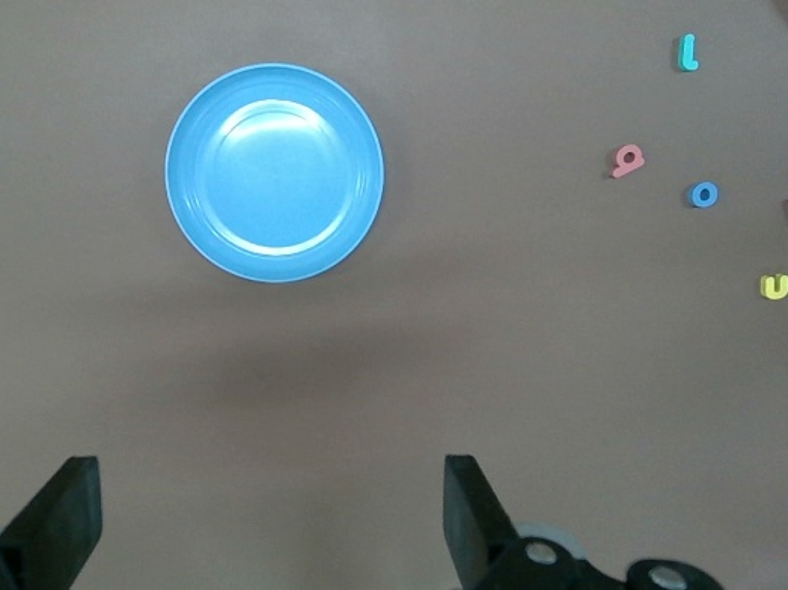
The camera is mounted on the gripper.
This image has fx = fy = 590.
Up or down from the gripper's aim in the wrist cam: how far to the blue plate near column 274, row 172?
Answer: 0.098 m up.
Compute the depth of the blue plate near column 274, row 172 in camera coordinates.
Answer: 0.542 m.
